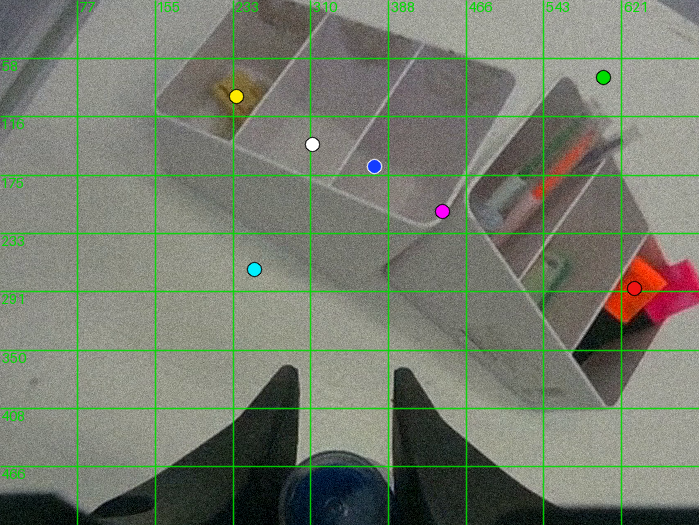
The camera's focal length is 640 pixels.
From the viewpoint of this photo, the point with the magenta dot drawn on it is 27.3 cm away.
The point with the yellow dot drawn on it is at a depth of 38.5 cm.
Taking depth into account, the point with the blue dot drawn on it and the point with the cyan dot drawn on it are 10.3 cm apart.
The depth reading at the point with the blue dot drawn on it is 41.7 cm.
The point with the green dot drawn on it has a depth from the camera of 49.3 cm.
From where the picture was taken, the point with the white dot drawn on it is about 41.5 cm away.
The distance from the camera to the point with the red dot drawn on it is 35.1 cm.
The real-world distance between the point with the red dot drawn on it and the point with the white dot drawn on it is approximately 21.2 cm.
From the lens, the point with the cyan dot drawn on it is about 38.9 cm away.
